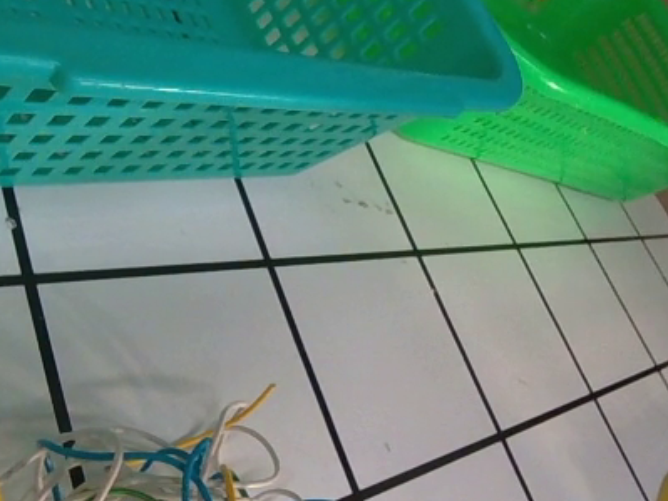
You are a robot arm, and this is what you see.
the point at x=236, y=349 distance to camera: 10 in
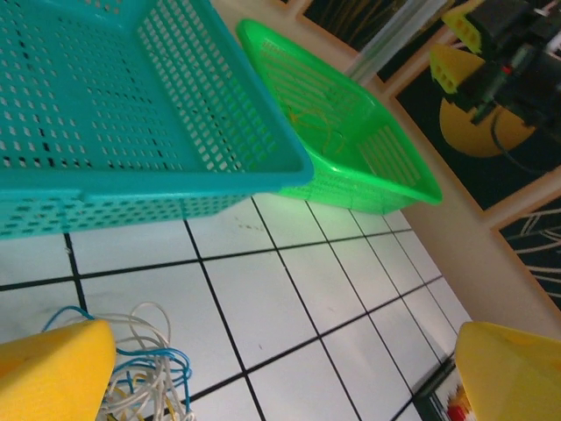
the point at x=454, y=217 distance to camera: 27 in
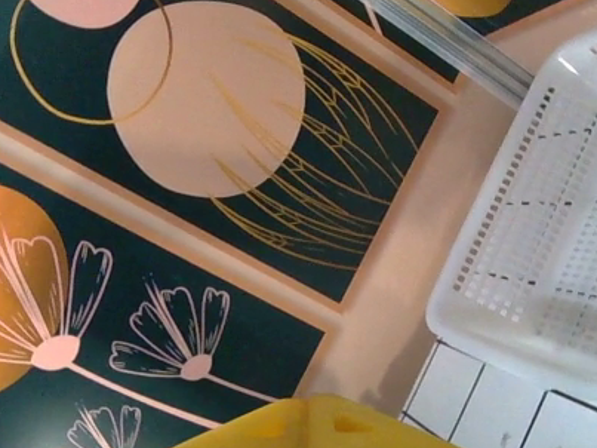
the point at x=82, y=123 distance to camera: 28 in
